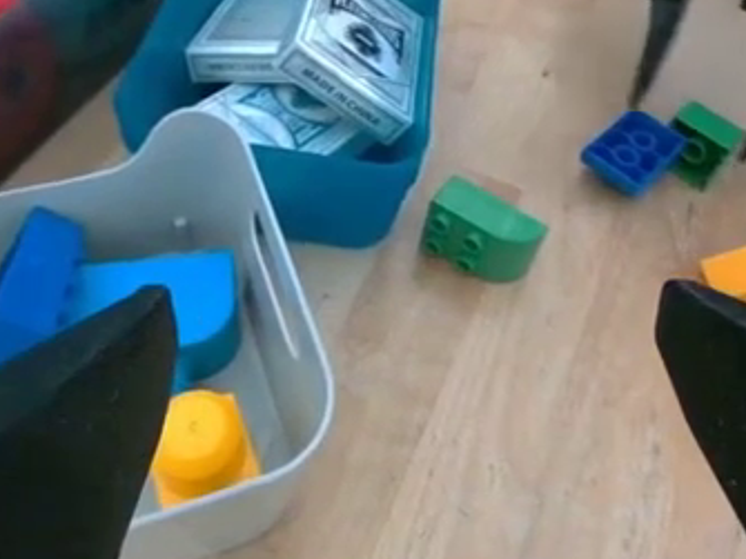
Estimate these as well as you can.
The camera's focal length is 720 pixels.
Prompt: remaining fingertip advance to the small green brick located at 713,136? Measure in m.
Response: 0.242m

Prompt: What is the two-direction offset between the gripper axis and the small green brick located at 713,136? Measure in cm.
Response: right: 16.9cm / down: 4.4cm

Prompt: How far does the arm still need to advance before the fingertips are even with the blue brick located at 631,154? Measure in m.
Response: 0.241m

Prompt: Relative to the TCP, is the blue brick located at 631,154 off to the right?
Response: yes

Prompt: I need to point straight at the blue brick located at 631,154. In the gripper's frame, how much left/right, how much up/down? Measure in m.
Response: right: 0.129m / down: 0.053m

